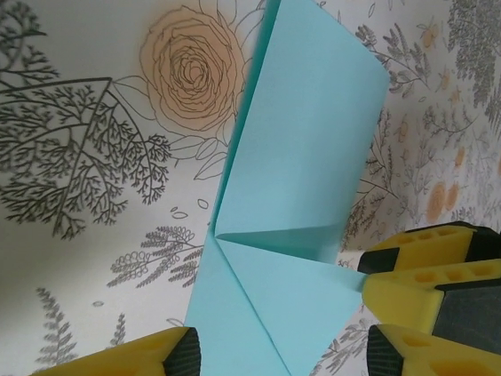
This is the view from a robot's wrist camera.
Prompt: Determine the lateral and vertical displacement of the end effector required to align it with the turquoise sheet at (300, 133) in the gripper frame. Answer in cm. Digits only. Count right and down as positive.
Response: (0.9, -3.5)

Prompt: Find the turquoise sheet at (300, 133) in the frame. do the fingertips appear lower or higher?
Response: Lower.

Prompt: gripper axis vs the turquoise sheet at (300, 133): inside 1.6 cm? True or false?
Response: False.

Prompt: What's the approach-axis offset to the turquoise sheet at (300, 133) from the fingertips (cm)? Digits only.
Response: 9.3

